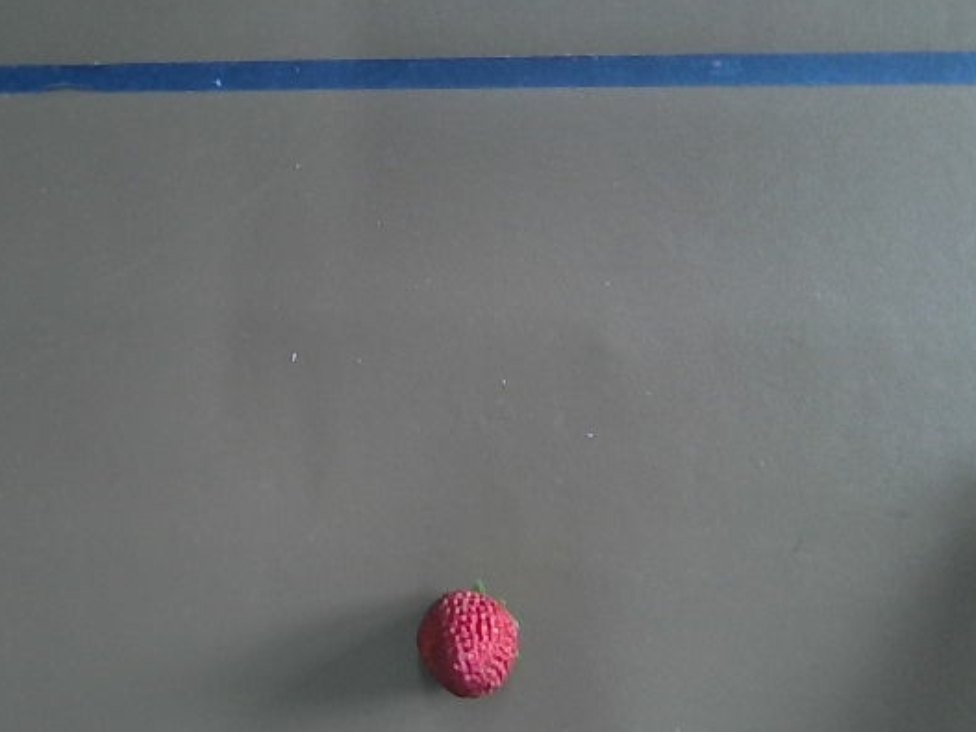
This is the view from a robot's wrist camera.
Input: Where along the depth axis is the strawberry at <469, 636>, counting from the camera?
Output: 25.4 centimeters
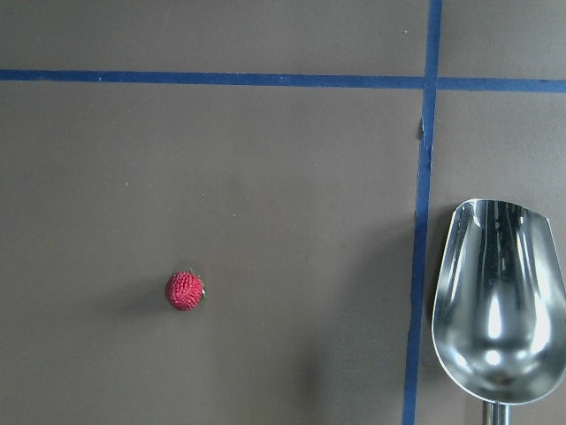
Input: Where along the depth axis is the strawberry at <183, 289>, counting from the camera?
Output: 33.4 centimeters
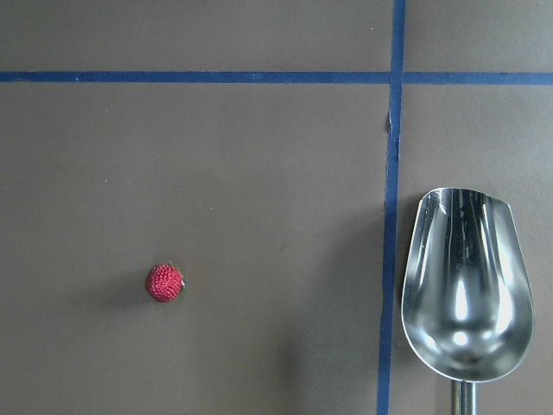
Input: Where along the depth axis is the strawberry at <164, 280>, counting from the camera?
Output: 33.8 centimeters
